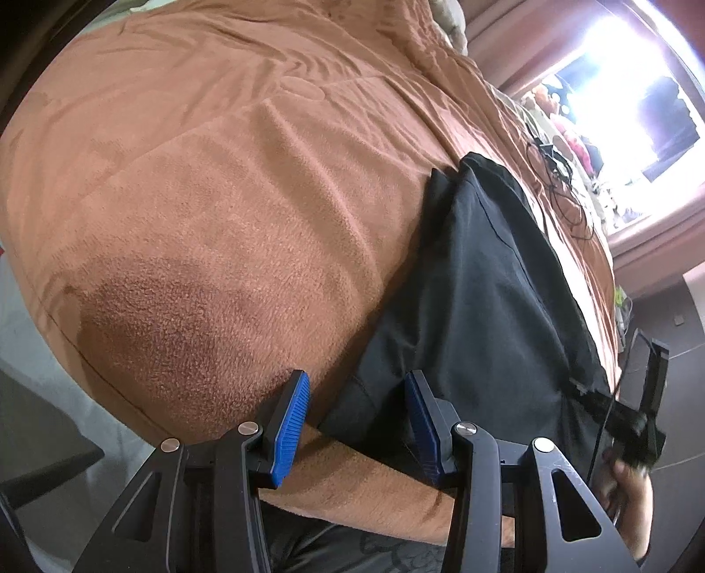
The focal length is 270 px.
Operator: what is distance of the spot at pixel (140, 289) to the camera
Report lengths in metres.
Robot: 0.087
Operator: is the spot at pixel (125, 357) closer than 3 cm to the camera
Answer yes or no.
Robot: No
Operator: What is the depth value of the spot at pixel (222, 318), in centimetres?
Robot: 10.4
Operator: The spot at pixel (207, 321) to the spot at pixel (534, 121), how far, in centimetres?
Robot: 149.4
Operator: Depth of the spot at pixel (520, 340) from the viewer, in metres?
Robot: 0.202
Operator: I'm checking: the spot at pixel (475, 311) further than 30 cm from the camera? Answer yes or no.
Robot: No
